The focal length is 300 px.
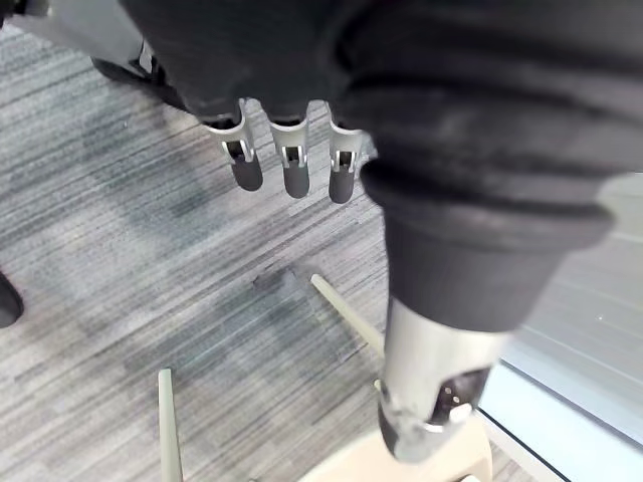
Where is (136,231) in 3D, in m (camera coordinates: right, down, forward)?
(-0.317, -0.030, 0.497)

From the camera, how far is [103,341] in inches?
20.51

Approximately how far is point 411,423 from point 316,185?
56.0 cm

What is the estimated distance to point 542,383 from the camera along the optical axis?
0.572 metres

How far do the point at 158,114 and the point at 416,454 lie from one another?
1.804 ft

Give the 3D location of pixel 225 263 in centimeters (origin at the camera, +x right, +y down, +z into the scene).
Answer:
(-19.5, 2.6, 56.8)

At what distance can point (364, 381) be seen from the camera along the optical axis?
2.636 feet

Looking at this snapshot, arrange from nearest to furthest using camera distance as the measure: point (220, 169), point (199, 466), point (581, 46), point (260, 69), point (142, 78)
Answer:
point (581, 46) < point (260, 69) < point (142, 78) < point (220, 169) < point (199, 466)

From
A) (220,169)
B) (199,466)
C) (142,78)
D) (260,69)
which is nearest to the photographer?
(260,69)

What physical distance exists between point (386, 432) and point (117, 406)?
67.7cm

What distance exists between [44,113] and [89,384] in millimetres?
440

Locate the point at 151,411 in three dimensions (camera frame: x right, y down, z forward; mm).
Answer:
(-345, 313, 586)

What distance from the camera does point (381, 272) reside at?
0.721 metres

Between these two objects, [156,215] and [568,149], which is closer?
[568,149]

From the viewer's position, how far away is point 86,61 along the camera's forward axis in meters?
0.421

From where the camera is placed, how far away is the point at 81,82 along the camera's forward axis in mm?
425

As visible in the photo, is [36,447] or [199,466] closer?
[36,447]

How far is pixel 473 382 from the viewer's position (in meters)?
0.060

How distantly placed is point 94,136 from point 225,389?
0.515 metres

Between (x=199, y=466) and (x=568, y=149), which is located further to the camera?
(x=199, y=466)

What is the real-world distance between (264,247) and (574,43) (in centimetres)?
57.6

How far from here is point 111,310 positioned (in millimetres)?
513

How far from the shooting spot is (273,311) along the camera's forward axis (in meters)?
0.634
